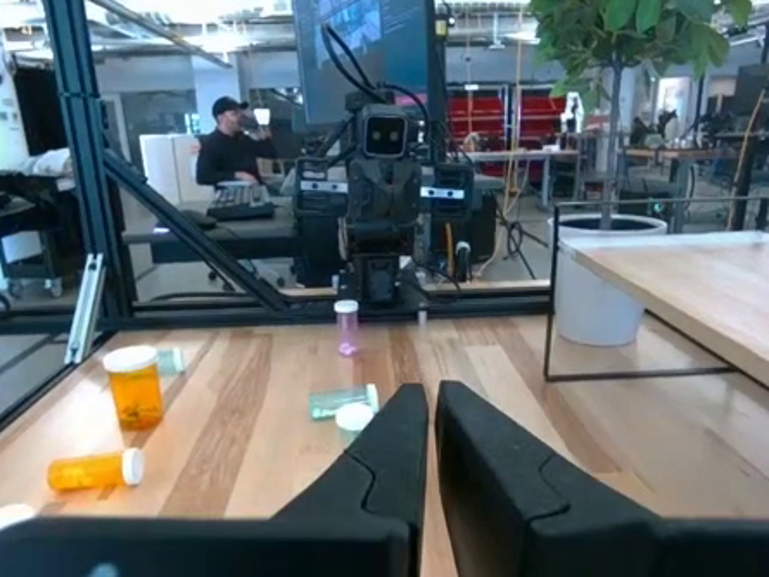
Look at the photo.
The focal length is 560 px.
length of the wide orange bottle located at (133,386): 75 millimetres
the wide orange bottle located at (133,386) distance to camera: 493 millimetres
